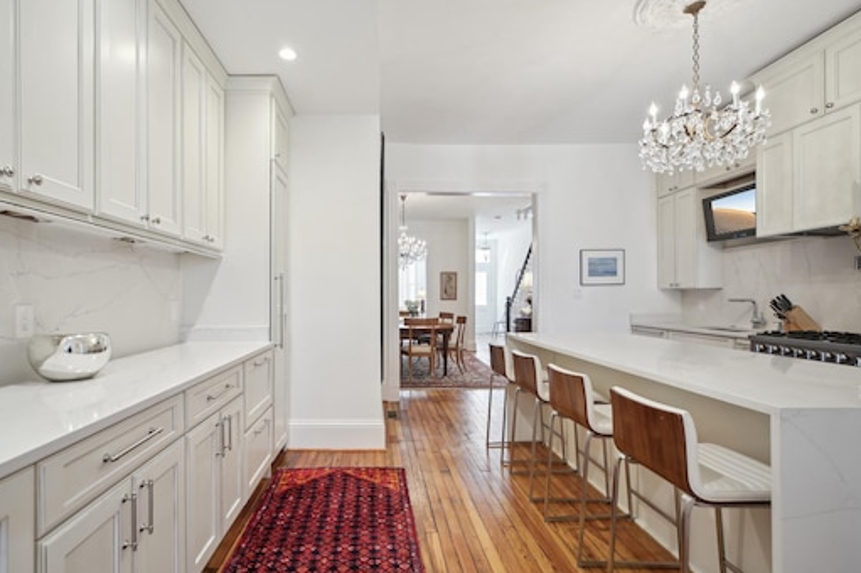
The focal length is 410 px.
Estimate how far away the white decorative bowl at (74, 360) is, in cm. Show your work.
Edge pixels: (27, 357), (111, 354)
True size ≈ 28.0 cm
Apparent size = √((111 - 27)² + (357 - 354)²) = 84 px
Distance = focal length × true size / apparent size = 410 × 28.0 / 84 = 136.7 cm
